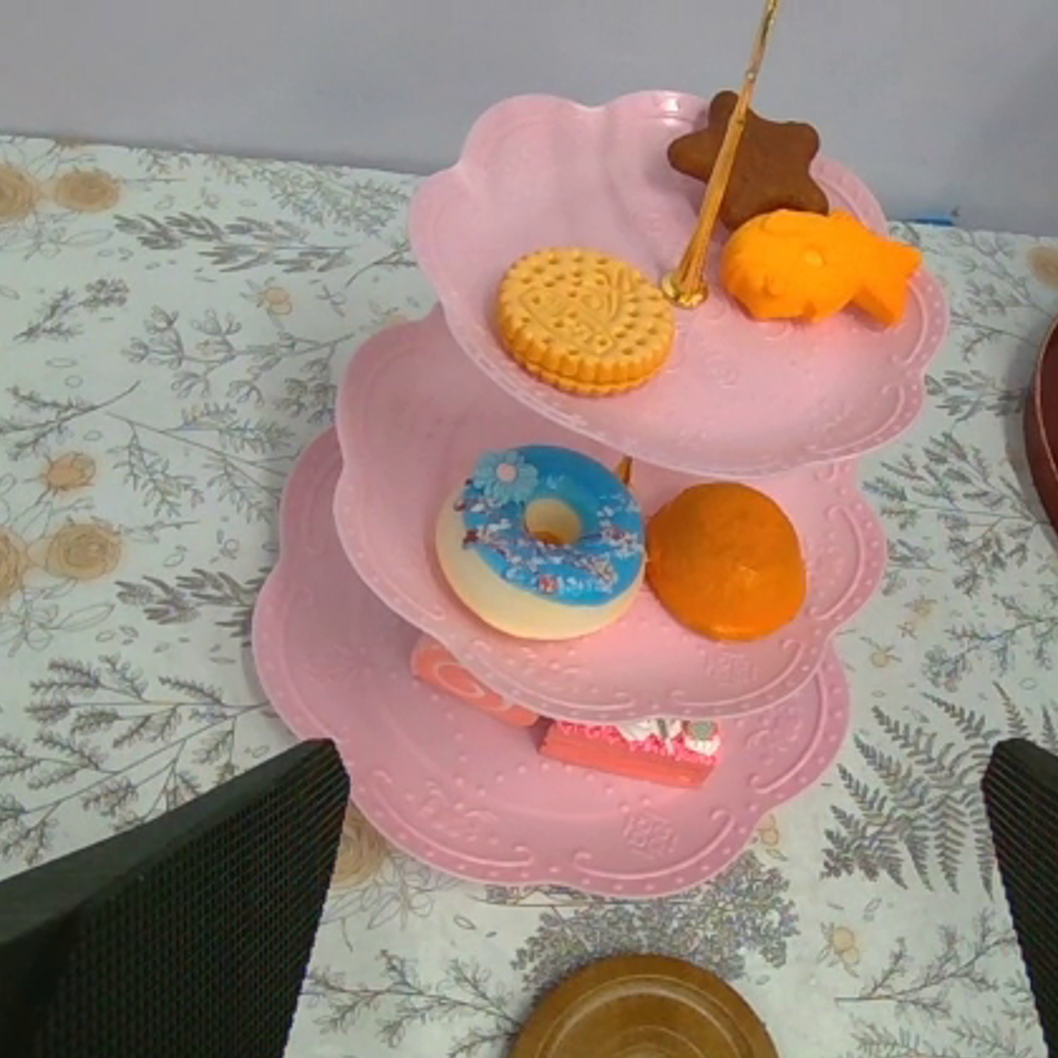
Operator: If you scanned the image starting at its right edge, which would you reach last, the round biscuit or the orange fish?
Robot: the round biscuit
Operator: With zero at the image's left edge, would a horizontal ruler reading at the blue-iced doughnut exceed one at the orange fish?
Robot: no
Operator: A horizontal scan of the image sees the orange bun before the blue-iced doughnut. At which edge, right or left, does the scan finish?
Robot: left
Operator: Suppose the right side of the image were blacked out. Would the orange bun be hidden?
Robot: yes
